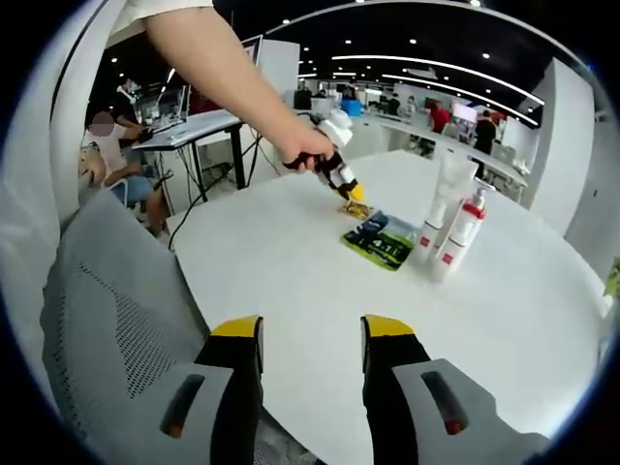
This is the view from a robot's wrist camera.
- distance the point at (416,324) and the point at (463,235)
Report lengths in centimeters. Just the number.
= 13.4
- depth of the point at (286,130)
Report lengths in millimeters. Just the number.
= 286
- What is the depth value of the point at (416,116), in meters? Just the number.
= 3.859
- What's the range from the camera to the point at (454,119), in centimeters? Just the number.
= 323.3
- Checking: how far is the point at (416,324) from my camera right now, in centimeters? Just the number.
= 21.9
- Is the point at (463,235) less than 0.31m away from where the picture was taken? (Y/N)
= Y
